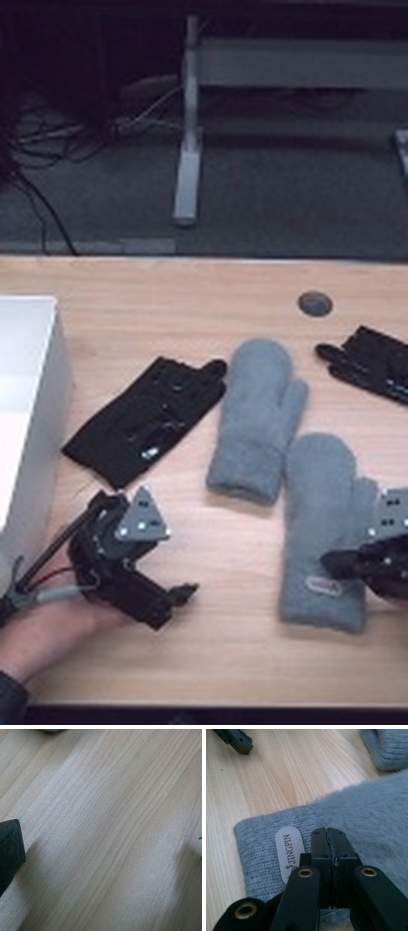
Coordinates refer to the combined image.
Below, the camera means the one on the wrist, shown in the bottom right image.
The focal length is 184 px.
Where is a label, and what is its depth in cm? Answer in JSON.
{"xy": [288, 854], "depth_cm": 11.3}
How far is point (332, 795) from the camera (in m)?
0.152
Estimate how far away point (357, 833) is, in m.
0.120
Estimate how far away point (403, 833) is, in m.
0.115
